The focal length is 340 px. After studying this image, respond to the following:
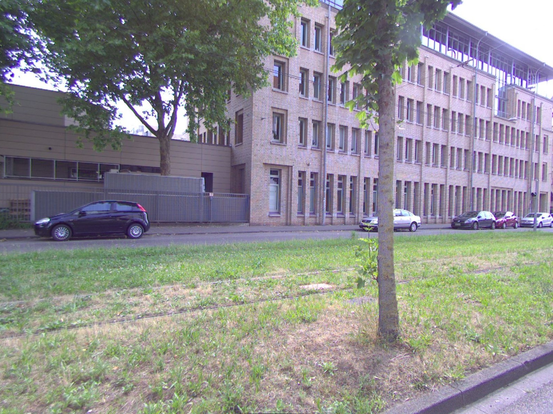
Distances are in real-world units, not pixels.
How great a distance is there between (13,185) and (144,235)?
9.45 metres

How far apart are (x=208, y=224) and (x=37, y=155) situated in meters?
9.74

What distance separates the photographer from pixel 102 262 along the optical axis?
7266 millimetres

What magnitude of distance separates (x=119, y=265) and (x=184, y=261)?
51.0 inches

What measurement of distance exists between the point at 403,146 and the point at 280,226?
52.0 ft

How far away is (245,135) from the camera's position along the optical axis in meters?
21.8

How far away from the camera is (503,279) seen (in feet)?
22.7

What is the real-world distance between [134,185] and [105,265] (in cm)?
1187

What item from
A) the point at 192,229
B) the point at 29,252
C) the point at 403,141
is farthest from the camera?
the point at 403,141

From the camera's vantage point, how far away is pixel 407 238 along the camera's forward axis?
1402 centimetres

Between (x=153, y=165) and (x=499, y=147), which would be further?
(x=499, y=147)

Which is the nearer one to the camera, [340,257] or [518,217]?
[340,257]

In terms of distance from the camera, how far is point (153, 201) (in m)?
18.4

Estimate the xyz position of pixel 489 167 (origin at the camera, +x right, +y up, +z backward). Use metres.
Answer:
(23.07, 4.16, -36.86)

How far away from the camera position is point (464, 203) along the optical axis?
1341 inches

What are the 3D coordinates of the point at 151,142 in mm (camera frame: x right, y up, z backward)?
(-7741, 3875, -21139)

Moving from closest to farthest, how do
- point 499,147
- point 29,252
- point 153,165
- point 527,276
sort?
point 527,276 → point 29,252 → point 153,165 → point 499,147

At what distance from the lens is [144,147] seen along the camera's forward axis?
20.9m

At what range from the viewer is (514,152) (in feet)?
128

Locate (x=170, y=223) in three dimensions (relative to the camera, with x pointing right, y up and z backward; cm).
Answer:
(-581, -90, -1873)

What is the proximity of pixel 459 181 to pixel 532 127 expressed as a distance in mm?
16794

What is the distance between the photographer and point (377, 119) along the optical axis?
11.0ft

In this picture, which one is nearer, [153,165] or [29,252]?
[29,252]
